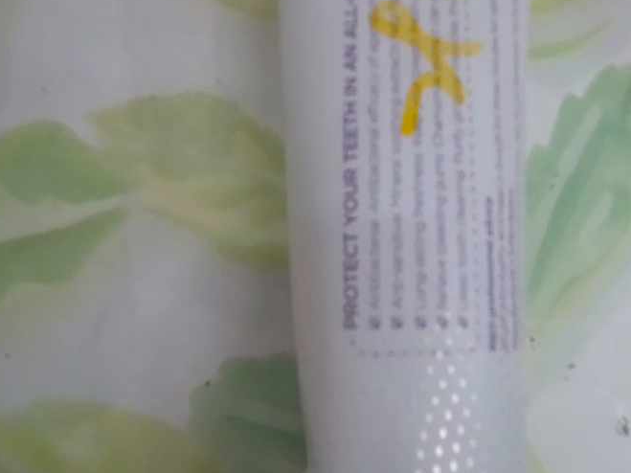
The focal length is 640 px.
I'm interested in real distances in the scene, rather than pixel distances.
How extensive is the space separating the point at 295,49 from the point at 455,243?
0.119ft

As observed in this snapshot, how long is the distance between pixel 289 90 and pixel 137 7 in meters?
0.025

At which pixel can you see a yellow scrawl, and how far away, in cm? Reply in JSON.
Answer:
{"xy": [426, 29], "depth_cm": 9.2}

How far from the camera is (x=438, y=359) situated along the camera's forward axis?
0.085m

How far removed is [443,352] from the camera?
8.6cm

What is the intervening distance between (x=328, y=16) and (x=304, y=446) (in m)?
0.060

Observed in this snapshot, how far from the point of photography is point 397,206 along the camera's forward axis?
0.089 meters

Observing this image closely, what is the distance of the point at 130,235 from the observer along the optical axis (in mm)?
100

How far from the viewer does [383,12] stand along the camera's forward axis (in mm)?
93

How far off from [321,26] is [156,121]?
1.10 inches

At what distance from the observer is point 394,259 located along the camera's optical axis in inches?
3.46

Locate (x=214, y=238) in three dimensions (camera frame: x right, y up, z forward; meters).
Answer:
(-0.014, 0.000, 0.100)

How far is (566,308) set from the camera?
0.336 feet

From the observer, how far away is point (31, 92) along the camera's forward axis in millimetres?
100

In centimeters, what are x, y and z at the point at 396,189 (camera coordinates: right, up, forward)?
(1.2, 0.6, 8.9)
